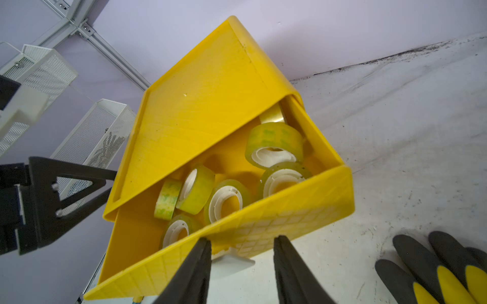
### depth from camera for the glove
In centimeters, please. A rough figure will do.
16

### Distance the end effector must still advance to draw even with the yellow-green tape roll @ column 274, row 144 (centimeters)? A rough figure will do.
5

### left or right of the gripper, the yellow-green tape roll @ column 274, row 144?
right

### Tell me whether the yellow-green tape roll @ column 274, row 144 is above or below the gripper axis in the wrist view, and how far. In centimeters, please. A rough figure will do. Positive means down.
-4

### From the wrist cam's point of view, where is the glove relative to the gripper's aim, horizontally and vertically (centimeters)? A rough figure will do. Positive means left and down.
(-18, +10)

